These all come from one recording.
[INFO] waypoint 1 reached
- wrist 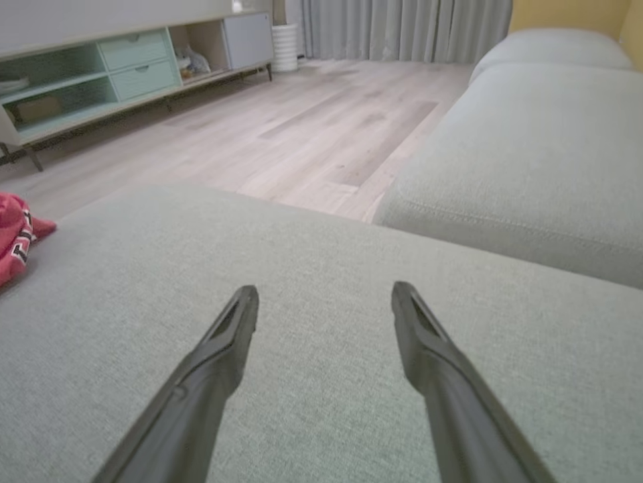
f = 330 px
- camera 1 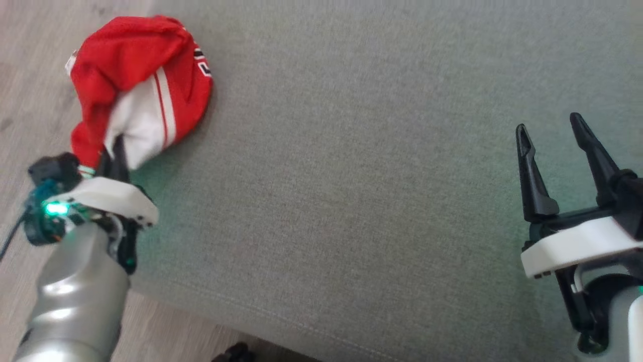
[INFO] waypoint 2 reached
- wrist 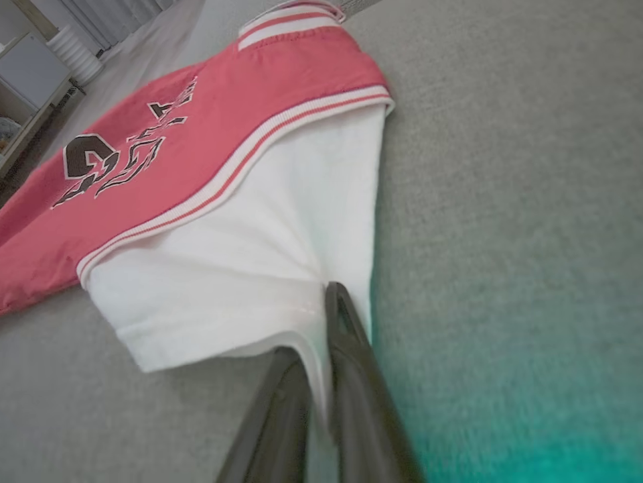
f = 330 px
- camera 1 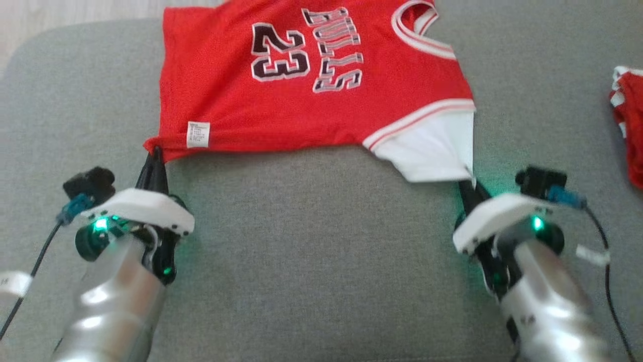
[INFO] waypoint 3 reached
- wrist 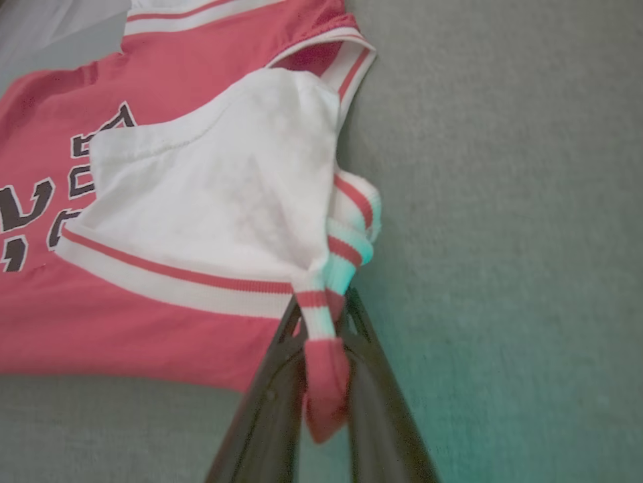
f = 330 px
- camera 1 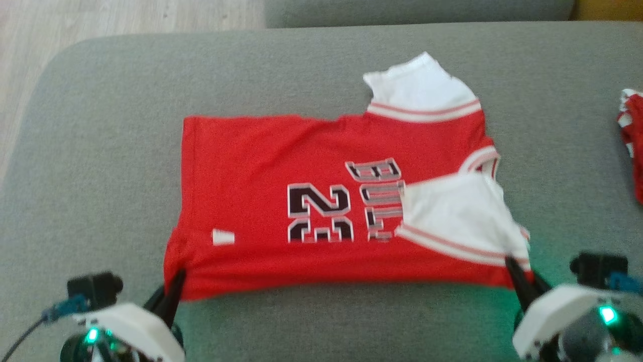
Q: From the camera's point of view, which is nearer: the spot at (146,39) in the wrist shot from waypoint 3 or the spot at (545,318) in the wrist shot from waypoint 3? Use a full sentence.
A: Measured from the camera, the closer of the spot at (146,39) in the wrist shot from waypoint 3 and the spot at (545,318) in the wrist shot from waypoint 3 is the spot at (545,318) in the wrist shot from waypoint 3.
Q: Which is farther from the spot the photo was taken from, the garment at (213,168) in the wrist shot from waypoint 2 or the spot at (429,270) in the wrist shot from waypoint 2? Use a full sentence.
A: Of the pair the garment at (213,168) in the wrist shot from waypoint 2 and the spot at (429,270) in the wrist shot from waypoint 2, the one farther out is the garment at (213,168) in the wrist shot from waypoint 2.
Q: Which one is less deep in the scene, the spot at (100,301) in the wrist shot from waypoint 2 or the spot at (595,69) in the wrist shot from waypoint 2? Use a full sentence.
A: Between the spot at (100,301) in the wrist shot from waypoint 2 and the spot at (595,69) in the wrist shot from waypoint 2, the one more in the foreground is the spot at (595,69) in the wrist shot from waypoint 2.
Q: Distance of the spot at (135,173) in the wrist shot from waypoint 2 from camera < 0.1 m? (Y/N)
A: N
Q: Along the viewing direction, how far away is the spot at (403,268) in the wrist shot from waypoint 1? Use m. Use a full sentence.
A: The distance between the camera and the spot at (403,268) in the wrist shot from waypoint 1 comes out to 0.299 m.
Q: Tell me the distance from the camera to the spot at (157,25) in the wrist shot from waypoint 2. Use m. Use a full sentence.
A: The range from the camera to the spot at (157,25) in the wrist shot from waypoint 2 is 2.776 m.
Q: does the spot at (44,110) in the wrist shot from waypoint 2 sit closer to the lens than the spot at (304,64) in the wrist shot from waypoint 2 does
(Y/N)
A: N
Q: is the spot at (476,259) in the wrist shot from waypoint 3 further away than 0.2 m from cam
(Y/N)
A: N
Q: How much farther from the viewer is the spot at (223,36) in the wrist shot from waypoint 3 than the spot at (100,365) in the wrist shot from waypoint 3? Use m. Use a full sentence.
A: The spot at (223,36) in the wrist shot from waypoint 3 is farther from the camera than the spot at (100,365) in the wrist shot from waypoint 3 by 0.074 m.
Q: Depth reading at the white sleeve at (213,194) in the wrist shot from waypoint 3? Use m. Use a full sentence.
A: Seen from the camera, the white sleeve at (213,194) in the wrist shot from waypoint 3 lies at a depth of 0.137 m.
